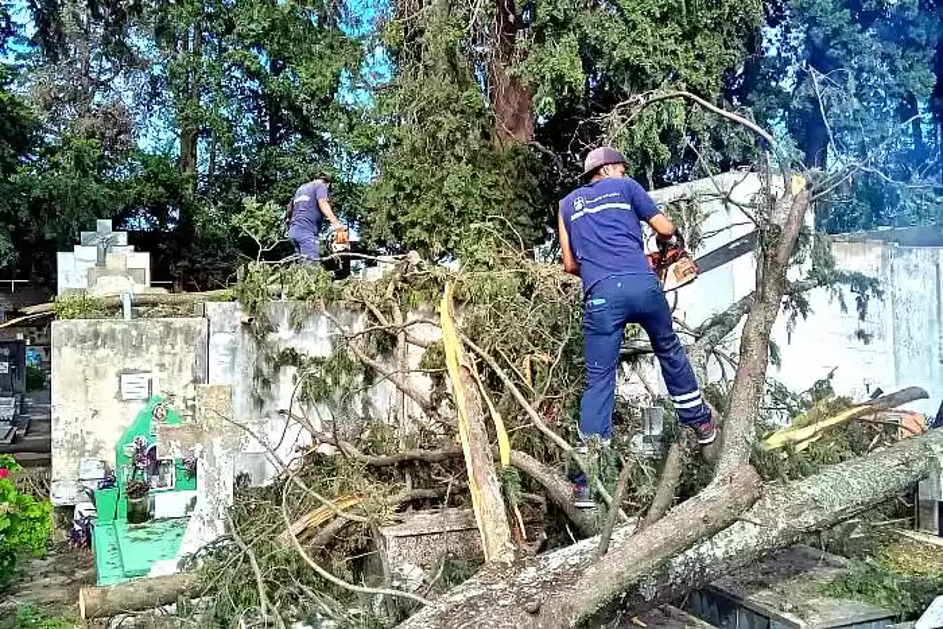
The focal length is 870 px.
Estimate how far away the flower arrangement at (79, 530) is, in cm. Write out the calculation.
Opposite edges: (82, 516), (82, 549)
Real size ≈ 23.4 cm
Size in the image = 549 - 516 = 33 px
Distance = focal length × real size / size in the image = 870 × 23.4 / 33 = 616.9 cm
